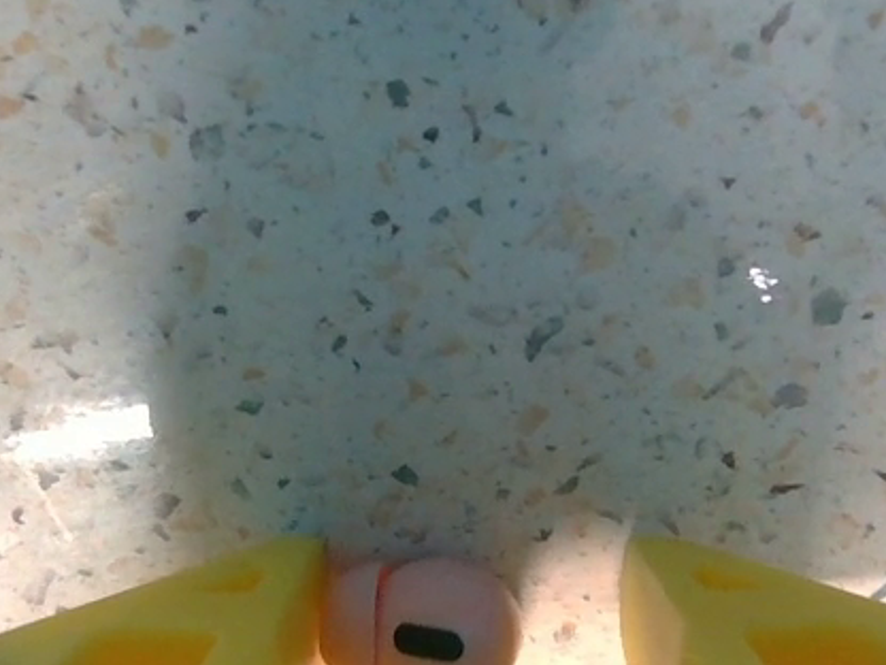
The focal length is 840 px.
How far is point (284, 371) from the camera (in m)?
0.08
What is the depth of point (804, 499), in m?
0.09
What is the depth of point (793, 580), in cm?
7.7
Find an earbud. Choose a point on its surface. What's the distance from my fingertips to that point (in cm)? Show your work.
Where the fingertips would meet: at (475, 578), depth ≈ 9.3 cm
Earbud: at (429, 627), depth ≈ 8.4 cm
Ahead = object depth - fingertip depth = 8.4 - 9.3 = -0.9 cm
Right of the fingertips ≈ -0.5 cm
Down from the fingertips ≈ 0.2 cm
Straight-line distance = √(ahead² + right² + down²) = √((-0.9)² + (-0.5)² + 0.2²) = 1.0 cm
